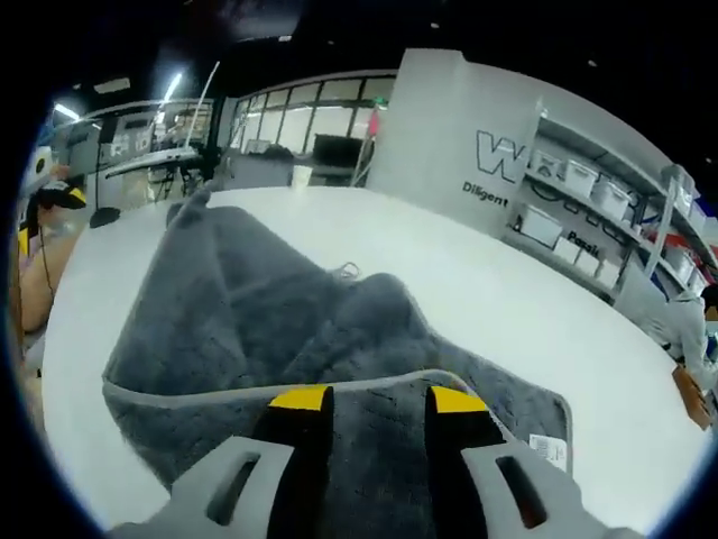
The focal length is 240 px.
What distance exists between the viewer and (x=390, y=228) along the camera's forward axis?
56.9 cm

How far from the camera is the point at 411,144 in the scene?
234.8cm

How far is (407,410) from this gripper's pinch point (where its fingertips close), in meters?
0.044

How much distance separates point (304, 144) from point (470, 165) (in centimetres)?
301.6

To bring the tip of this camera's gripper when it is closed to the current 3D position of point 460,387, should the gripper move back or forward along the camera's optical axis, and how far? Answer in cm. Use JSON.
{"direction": "forward", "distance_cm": 4.4}

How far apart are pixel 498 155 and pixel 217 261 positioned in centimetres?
261.3

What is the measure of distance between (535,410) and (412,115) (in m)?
2.866

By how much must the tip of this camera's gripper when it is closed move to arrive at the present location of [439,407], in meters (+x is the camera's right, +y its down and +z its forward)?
(0.016, -0.003, -0.042)

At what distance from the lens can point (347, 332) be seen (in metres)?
0.188

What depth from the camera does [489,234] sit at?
2.287m

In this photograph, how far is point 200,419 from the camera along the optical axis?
0.092 metres

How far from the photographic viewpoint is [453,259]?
480 mm

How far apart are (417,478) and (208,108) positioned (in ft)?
20.276

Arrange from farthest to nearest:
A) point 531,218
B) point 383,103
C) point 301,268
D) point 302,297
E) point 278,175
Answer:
point 383,103 > point 278,175 > point 531,218 > point 301,268 > point 302,297

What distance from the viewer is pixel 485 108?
1.838 meters

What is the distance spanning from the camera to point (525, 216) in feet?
5.662

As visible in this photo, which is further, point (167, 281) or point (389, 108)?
point (389, 108)

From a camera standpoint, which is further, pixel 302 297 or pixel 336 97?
pixel 336 97

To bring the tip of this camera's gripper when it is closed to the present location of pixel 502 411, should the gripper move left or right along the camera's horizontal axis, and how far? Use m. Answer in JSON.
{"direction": "right", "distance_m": 0.096}

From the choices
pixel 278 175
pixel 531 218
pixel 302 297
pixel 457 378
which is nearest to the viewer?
pixel 457 378

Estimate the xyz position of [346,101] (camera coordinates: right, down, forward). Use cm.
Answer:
(-42.0, -288.7, 305.3)

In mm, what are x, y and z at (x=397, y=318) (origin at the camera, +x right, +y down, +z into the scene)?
(23, 35, 211)

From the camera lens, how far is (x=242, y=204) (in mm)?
492

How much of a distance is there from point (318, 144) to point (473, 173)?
236.6 cm

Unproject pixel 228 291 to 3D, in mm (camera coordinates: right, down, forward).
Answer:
(-147, 12, 211)

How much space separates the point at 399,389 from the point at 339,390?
0.045 metres

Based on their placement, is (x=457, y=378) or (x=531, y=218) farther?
(x=531, y=218)
